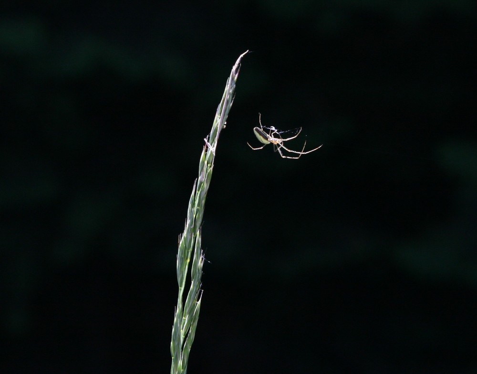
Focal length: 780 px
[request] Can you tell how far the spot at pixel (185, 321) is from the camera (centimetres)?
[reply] 17.8 centimetres
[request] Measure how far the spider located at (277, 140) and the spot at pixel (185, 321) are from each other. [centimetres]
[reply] 9.1 centimetres
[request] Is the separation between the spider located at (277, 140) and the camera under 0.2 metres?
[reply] no
